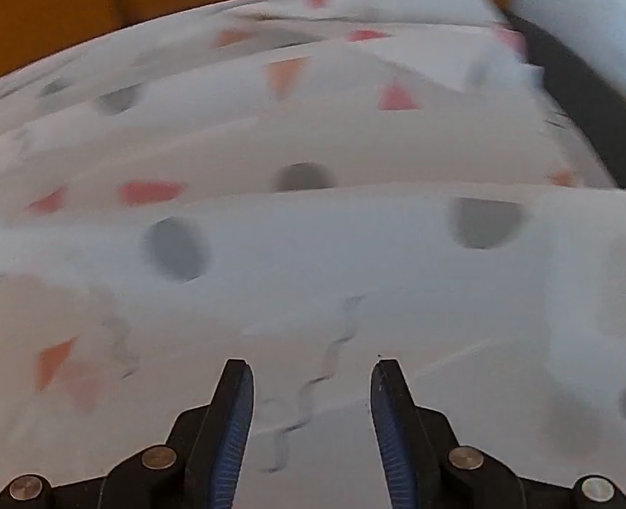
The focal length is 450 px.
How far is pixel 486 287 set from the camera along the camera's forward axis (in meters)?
0.181

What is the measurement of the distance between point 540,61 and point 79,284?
379mm

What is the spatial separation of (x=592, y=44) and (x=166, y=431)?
453 mm

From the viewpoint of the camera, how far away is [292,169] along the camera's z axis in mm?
256

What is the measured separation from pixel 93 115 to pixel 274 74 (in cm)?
11.8

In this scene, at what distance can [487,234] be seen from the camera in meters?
0.174

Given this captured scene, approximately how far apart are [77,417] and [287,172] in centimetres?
17.4

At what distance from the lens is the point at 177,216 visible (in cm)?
19.6

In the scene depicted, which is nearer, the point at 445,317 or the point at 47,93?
the point at 445,317

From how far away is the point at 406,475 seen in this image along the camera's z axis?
0.255 ft

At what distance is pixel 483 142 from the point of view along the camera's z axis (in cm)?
26.1

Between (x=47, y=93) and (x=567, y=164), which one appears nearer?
(x=567, y=164)

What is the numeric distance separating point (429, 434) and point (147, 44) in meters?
0.354

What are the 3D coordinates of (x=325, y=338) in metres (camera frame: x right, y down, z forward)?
(0.006, 0.037, 0.197)

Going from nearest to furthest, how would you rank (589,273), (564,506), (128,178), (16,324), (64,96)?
(564,506)
(589,273)
(16,324)
(128,178)
(64,96)

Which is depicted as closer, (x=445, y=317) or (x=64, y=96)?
(x=445, y=317)

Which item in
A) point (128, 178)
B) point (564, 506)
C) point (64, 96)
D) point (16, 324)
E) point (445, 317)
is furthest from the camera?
point (64, 96)

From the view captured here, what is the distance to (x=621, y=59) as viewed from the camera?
0.302 m

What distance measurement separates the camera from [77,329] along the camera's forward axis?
211mm

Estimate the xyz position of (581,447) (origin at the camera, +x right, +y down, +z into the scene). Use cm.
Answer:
(12.3, 8.8, 16.6)

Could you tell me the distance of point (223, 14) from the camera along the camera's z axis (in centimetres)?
31.9

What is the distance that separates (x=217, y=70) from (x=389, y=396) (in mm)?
230

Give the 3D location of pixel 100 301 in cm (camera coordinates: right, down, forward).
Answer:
(-11.2, 2.5, 21.8)
